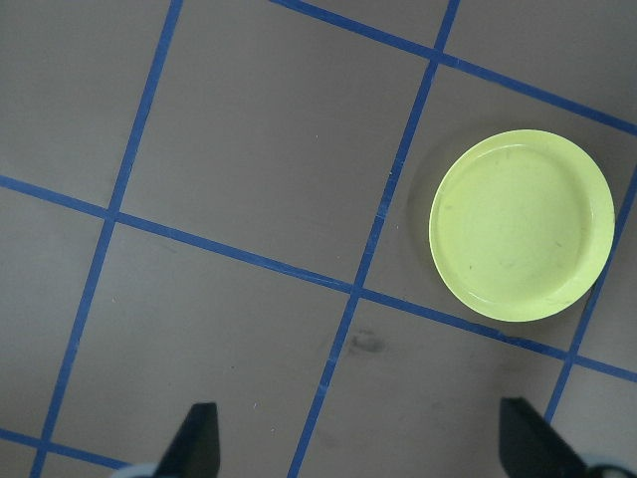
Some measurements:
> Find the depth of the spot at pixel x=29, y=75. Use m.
About 0.410 m
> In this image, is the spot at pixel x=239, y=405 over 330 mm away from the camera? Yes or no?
Yes
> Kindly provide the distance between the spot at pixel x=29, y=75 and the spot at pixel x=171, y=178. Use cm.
About 15.3 cm
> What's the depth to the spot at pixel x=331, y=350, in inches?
About 17.9 in
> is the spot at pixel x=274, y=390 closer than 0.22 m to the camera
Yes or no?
No
